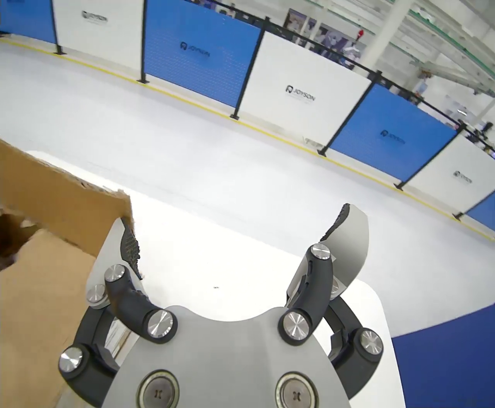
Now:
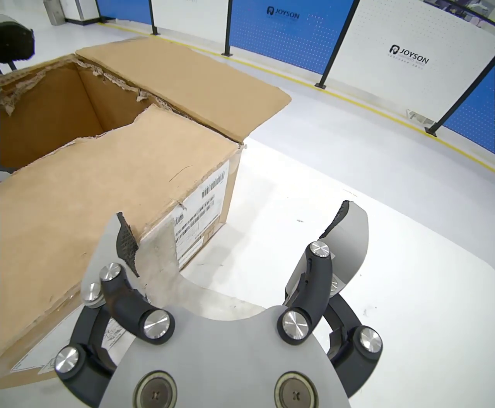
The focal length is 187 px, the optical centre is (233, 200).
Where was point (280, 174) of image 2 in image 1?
[196, 235]
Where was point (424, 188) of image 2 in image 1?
[323, 200]
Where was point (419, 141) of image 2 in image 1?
[314, 163]
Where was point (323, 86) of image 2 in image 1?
[237, 117]
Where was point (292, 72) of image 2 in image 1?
[208, 102]
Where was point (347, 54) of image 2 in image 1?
[254, 91]
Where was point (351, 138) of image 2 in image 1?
[264, 164]
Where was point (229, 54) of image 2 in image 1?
[146, 81]
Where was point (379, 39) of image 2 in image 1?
[278, 80]
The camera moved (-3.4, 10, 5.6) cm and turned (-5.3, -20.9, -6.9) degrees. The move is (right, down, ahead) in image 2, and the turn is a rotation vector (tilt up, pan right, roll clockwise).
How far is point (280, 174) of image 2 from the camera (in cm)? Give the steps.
In image 1: (196, 235)
Lens distortion: small
With the camera's turn undone = (196, 235) rotated by (5.3, 20.9, 6.9) degrees = (262, 217)
Parallax in y = 217 − 174 = 43 px
Pixels from centre = 217 − 200 = 17 px
Depth = (focal length × move down − pixels from centre × move ahead) ÷ parallax = (187 × 10 − 17 × 5.6) ÷ 43 = (1870 − 95.2) ÷ 43 = 1774.8 ÷ 43 = 41.3 cm
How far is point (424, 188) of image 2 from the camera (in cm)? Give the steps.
In image 1: (323, 200)
Lens distortion: too large to triangulate
Depth ≈ 138.3 cm
